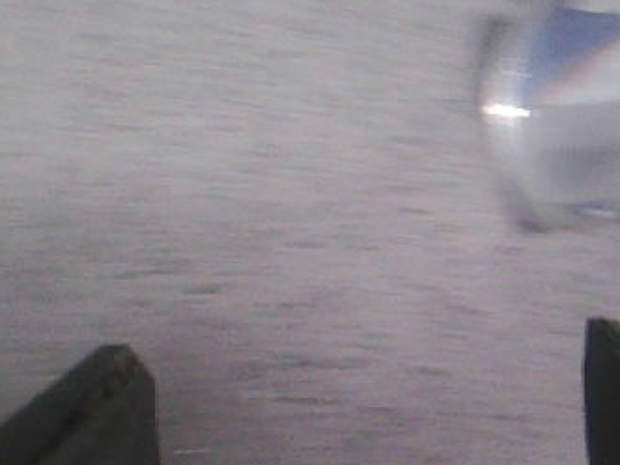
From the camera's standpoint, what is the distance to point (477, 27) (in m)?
0.302

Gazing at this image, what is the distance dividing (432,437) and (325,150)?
0.088m

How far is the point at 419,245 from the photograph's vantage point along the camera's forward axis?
0.272m

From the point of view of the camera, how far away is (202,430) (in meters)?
0.239

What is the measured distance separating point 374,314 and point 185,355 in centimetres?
5.5

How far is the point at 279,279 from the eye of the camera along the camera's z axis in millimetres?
257

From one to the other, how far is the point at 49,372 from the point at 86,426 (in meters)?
0.144

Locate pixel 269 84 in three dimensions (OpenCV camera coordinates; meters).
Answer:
(-0.012, -0.044, 0.273)

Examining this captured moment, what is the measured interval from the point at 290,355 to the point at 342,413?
21mm

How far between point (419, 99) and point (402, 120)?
1.0cm

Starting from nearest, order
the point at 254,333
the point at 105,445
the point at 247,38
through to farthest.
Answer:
1. the point at 105,445
2. the point at 254,333
3. the point at 247,38

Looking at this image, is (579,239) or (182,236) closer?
(182,236)

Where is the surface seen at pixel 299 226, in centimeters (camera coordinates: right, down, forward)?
(-0.3, -0.2, 26.3)

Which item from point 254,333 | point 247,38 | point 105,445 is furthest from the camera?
point 247,38

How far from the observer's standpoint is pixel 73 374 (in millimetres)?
107

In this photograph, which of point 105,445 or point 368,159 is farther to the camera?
point 368,159

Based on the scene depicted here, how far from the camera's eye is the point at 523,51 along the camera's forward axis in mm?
292

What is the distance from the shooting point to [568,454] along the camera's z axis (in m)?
0.268

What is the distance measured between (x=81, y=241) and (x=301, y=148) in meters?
0.068

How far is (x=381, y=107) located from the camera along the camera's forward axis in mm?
283

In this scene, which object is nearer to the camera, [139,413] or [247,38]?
[139,413]

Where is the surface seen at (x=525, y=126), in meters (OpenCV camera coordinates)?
(0.071, -0.035, 0.295)

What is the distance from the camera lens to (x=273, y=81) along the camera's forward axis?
27.4 centimetres
